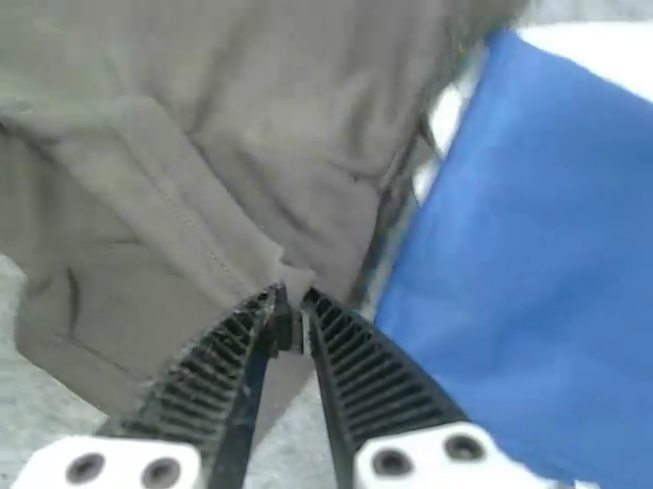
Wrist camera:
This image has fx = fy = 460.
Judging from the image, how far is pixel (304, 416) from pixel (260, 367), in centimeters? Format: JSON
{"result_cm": 11.1}

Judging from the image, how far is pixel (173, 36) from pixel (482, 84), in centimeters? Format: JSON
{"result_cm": 11.4}

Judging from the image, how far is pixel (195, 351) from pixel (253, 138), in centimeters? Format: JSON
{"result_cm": 9.6}

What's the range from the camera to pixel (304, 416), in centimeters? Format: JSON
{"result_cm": 20.8}

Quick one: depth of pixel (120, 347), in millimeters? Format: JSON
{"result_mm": 188}

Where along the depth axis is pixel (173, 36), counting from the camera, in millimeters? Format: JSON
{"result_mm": 173}

